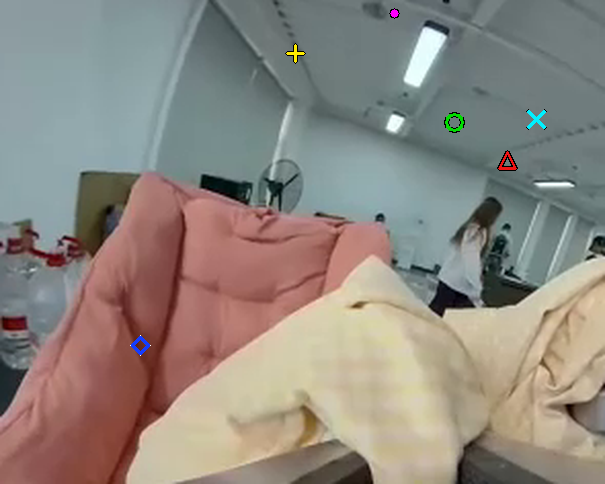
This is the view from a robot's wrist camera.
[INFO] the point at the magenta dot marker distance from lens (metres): 2.5
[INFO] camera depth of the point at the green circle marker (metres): 4.6
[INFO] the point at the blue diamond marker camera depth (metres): 0.7
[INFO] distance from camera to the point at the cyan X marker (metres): 3.2
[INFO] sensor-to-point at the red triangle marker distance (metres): 4.6
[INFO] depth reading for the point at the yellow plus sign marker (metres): 4.4
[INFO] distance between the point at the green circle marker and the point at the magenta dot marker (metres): 2.7
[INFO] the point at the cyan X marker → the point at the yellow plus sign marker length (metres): 3.5
